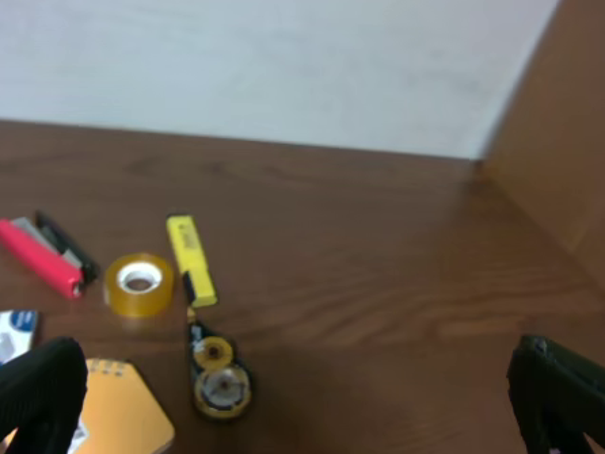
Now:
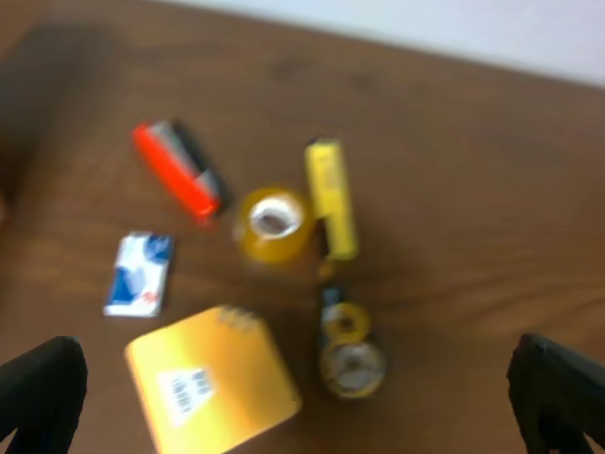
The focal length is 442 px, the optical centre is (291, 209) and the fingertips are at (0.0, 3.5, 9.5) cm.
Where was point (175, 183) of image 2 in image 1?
[39, 263]
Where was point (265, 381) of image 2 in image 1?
[139, 417]
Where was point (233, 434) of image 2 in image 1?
out of view
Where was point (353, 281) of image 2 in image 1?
[217, 320]
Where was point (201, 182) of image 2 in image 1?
[65, 259]
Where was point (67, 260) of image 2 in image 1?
out of view
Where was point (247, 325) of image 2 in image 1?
[119, 371]
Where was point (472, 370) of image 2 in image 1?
[330, 374]
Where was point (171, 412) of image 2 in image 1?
out of view
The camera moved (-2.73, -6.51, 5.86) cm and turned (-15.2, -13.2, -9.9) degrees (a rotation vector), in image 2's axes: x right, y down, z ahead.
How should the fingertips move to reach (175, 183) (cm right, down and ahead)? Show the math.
Match in image 1: (39, 263)
Lens distortion: small
Corrected for the turn = (39, 263) rotated by (15.2, 13.2, 9.9) degrees = (162, 113)
Shift in y = 113 - 183 = -70 px
Pixels from centre = 113 - 209 = -96 px
Depth = (focal length * move down - pixels from centre * move ahead) / shift = (442 * (-6.51) - (-96) * 5.86) / (-70) = (-2877.42 - (-562.56)) / (-70) = -2314.86 / (-70) = 33.1 cm
Right of the camera = (x - centre x) * depth / focal length = (175 - 291) * 33.1 / 442 = -8.7 cm
Down from the camera = (y - centre y) * depth / focal length = (183 - 209) * 33.1 / 442 = -1.9 cm
From the fingertips = (right, down, depth) - fingertips = (-8.7, -1.9, 33.1) - (0.0, 3.5, 9.5) = (-8.7, -5.4, 23.6) cm
Would the fingertips close on that exact spot? no
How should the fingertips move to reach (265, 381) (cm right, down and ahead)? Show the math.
Match in image 1: (139, 417)
Lens distortion: small
Corrected for the turn = (139, 417) rotated by (15.2, 13.2, 9.9) degrees = (234, 263)
Shift in y = 263 - 381 = -118 px
Pixels from centre = 263 - 209 = 54 px
Depth = (focal length * move down - pixels from centre * move ahead) / shift = (442 * (-6.51) - 54 * 5.86) / (-118) = (-2877.42 - 316.44) / (-118) = -3193.86 / (-118) = 27.1 cm
Right of the camera = (x - centre x) * depth / focal length = (265 - 291) * 27.1 / 442 = -1.6 cm
Down from the camera = (y - centre y) * depth / focal length = (381 - 209) * 27.1 / 442 = 10.5 cm
From the fingertips = (right, down, depth) - fingertips = (-1.6, 10.5, 27.1) - (0.0, 3.5, 9.5) = (-1.6, 7.0, 17.6) cm
Would the fingertips close on that exact spot? no
